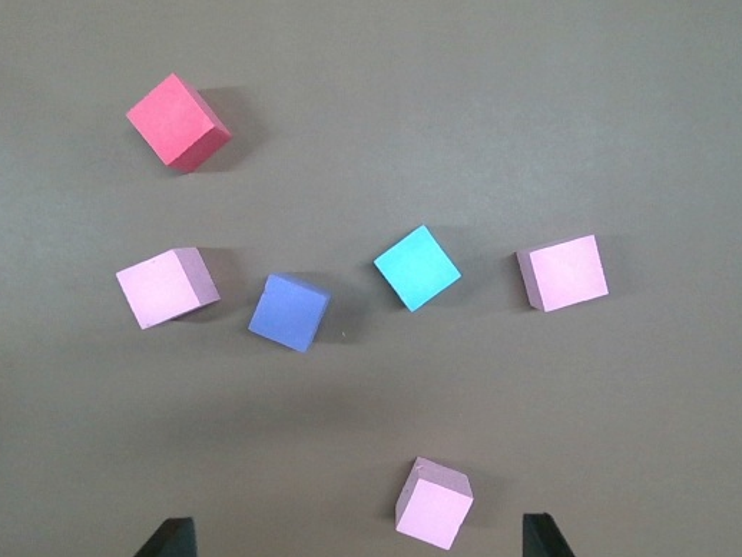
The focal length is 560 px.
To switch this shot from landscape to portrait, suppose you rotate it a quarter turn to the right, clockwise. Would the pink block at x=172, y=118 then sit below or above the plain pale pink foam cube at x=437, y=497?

above

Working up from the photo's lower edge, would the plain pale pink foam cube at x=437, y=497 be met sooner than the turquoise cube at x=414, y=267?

yes

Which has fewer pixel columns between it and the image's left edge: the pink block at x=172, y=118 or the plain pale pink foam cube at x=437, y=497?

the pink block

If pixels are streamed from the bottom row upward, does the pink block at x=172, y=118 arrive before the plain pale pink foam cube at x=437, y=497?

no

